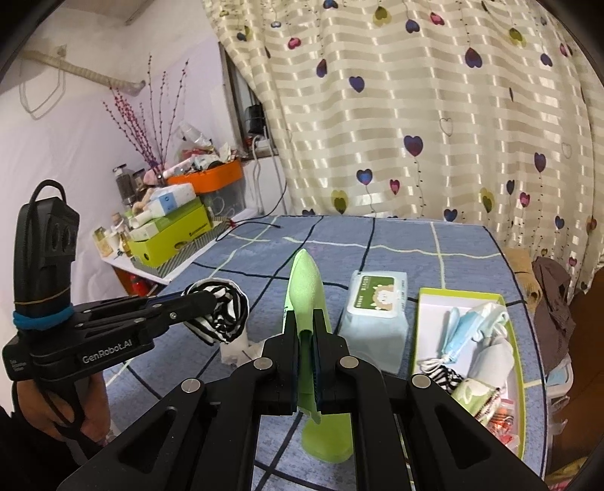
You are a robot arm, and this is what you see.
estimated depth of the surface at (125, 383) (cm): 27.2
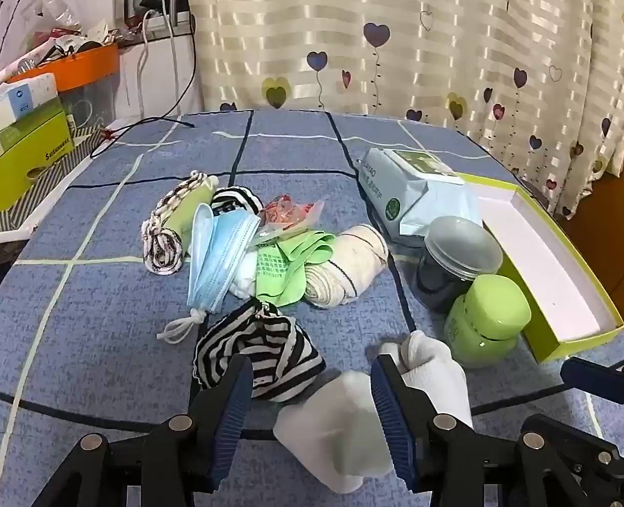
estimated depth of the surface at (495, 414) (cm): 17.8
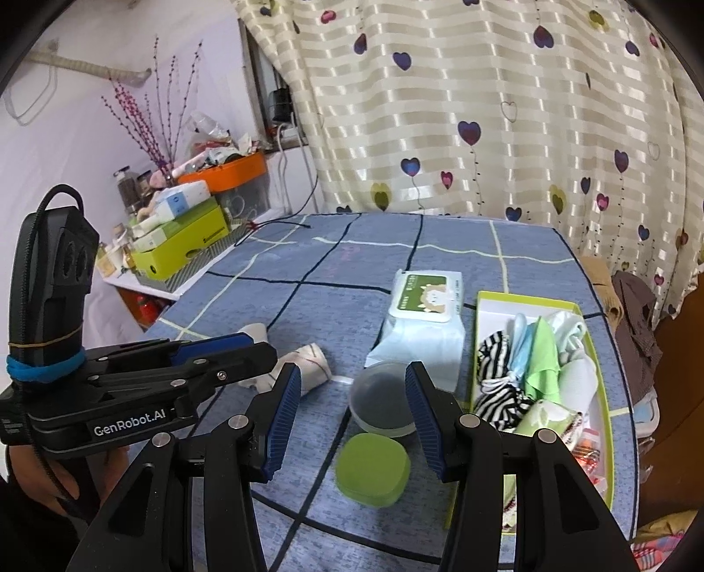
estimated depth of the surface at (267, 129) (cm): 73.8
